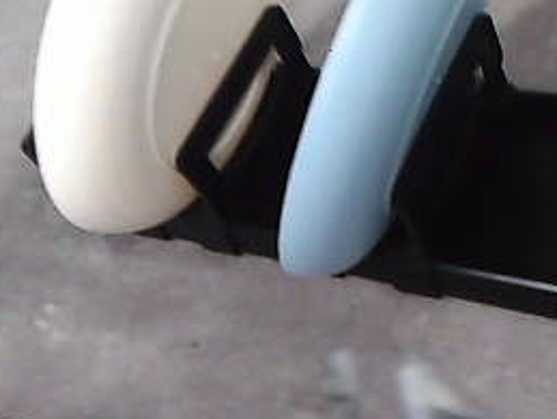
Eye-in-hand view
Question: Less than 0.24 m between the lens and the surface at column 173, row 239?
Answer: no

Question: Is the distance from the camera to the surface at column 300, row 398 smaller than the distance from the camera to the surface at column 3, row 205?
Answer: yes

Question: From the camera's point of view, is the surface at column 431, row 351 or the surface at column 35, row 353 farther away?
Answer: That's the surface at column 35, row 353.

Question: camera-to-surface at column 80, row 366 minus camera-to-surface at column 97, row 117? (Unit: metres)
Answer: The surface at column 80, row 366 is farther by 0.120 m.

Question: Distance between the surface at column 173, row 239 and the surface at column 97, row 117 please
(Unit: metres)
Answer: Around 0.154 m, point to point.

